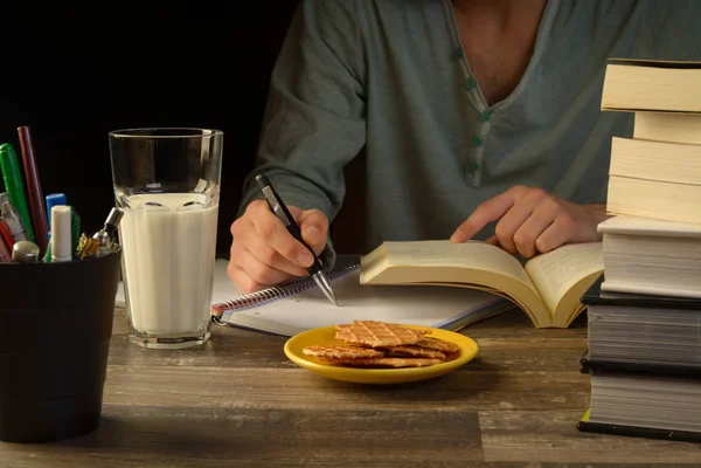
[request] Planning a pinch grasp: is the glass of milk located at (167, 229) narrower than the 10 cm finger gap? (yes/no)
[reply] yes
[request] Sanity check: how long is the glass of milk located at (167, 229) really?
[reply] 15 cm
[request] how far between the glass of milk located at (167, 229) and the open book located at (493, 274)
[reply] 24 cm
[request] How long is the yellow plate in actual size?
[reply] 12 cm
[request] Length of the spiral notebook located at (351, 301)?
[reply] 30 cm
